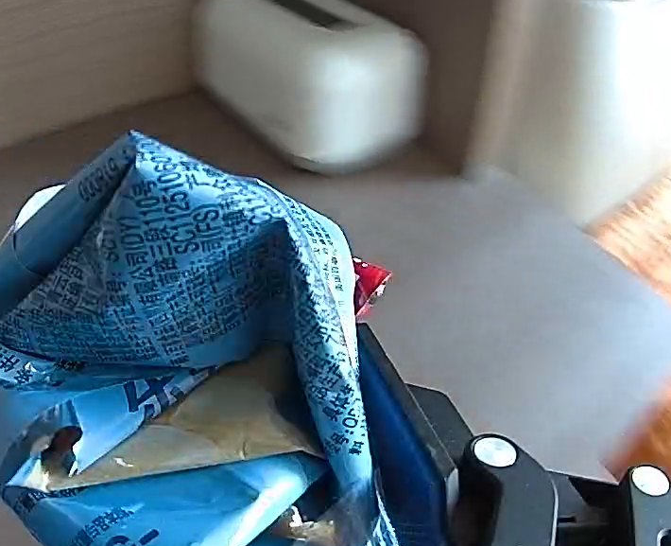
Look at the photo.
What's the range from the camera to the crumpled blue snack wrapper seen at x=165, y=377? 8.7 cm
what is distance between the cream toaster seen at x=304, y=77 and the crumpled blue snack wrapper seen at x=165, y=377 31.1 cm
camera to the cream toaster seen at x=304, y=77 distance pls 36.3 cm
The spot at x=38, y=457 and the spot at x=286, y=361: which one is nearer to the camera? the spot at x=38, y=457
